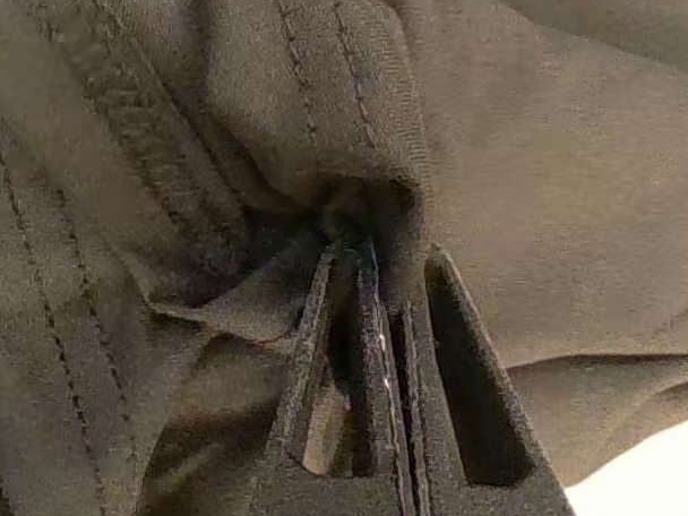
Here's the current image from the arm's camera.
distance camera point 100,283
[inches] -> approximately 4.6 inches
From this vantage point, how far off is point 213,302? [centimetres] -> approximately 12.1 centimetres
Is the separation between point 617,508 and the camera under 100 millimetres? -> no
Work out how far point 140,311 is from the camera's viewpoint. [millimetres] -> approximately 121 millimetres
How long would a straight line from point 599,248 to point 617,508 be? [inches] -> approximately 3.8 inches
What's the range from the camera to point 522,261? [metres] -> approximately 0.165 metres
